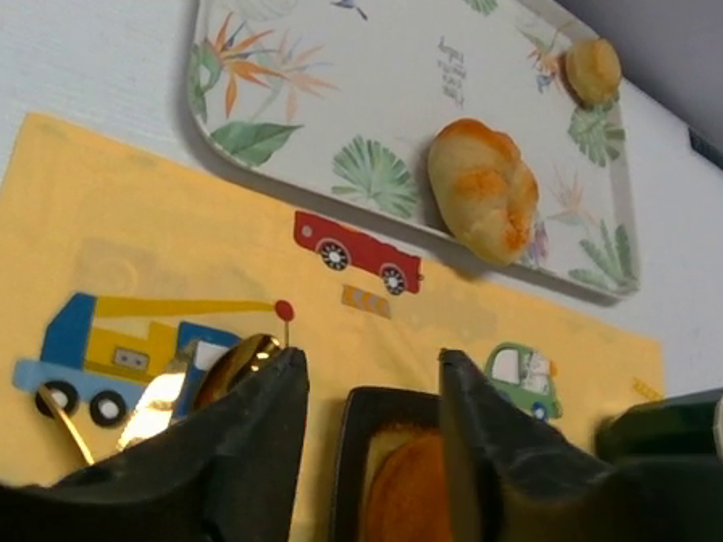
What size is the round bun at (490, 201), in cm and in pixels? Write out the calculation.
Physical size ≈ 10.3 cm
Edges: (448, 126), (520, 254)
Apparent size = √((520 − 448)² + (254 − 126)²) = 147 px
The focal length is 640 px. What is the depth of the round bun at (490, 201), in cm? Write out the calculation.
Distance = focal length × physical size / apparent size = 640 × 10.3 / 147 = 44.8 cm
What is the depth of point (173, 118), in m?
0.357
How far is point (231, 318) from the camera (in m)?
0.346
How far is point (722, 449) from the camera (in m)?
0.426
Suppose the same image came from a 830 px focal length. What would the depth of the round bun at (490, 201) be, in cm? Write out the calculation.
Distance = focal length × physical size / apparent size = 830 × 10.3 / 147 = 58.2 cm
